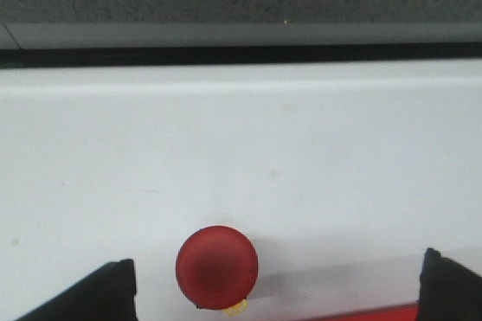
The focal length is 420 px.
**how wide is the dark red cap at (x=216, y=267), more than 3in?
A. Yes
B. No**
B. No

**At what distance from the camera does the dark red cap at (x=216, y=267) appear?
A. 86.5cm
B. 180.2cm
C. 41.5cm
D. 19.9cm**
D. 19.9cm

